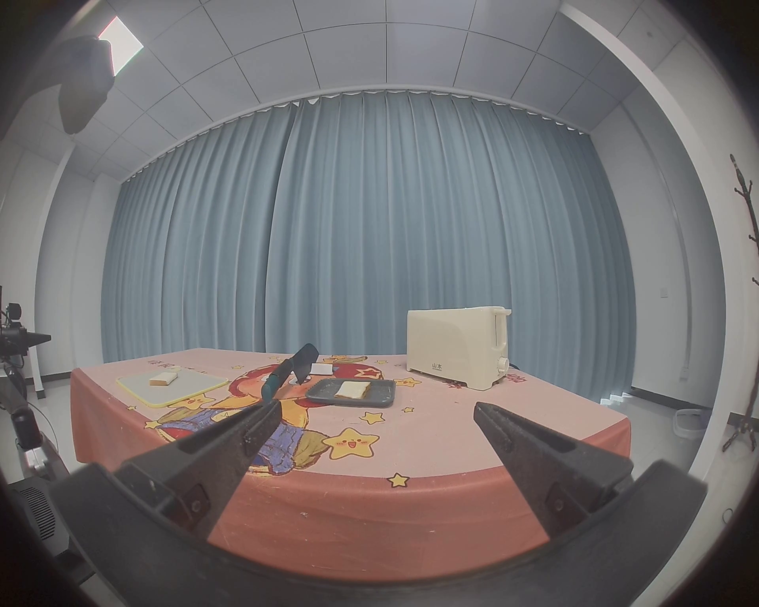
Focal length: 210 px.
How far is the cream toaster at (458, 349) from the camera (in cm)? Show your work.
Real size ≈ 14.8 cm
Endpoints: (458, 381), (459, 308)
Size in the image = √((459 - 458)² + (381 - 308)²) = 73 px
Depth = focal length × real size / size in the image = 210 × 14.8 / 73 = 42.6 cm
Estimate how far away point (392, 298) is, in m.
1.23
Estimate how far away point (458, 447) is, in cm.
19.7
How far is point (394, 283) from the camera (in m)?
1.23
